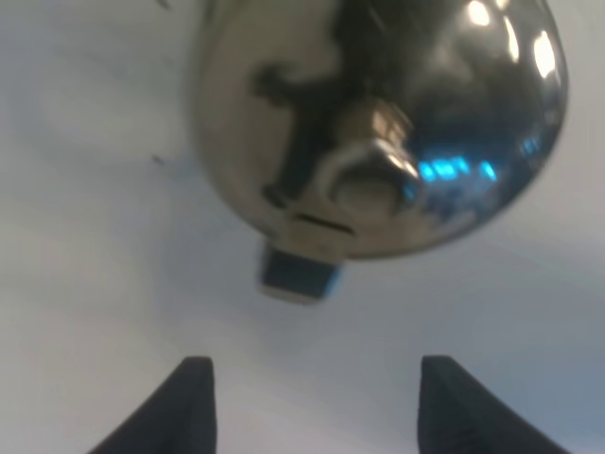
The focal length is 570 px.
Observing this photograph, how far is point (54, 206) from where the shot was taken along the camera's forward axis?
267 mm

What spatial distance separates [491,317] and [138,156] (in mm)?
185

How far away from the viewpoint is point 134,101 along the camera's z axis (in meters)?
0.232

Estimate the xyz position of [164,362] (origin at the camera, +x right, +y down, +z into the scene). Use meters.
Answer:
(-0.076, 0.077, 0.323)

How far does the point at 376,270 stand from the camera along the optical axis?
27.5 cm

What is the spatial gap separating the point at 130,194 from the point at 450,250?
0.147 meters

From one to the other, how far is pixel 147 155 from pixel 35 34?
61mm

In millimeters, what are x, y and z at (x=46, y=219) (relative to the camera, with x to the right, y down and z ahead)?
(-119, -2, 272)

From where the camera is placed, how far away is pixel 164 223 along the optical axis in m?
0.266

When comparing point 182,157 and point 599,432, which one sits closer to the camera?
point 182,157

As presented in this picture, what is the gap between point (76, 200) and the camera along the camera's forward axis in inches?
10.38

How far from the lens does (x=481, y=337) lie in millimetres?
296

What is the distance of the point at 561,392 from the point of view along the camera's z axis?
0.317 m

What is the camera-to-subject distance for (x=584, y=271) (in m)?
0.267

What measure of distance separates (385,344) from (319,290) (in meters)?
0.170

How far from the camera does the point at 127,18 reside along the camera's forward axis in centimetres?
21.4

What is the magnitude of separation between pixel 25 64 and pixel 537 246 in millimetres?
229

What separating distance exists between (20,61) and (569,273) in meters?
0.253

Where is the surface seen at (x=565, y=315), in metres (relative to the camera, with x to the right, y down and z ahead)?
(0.129, 0.045, 0.283)
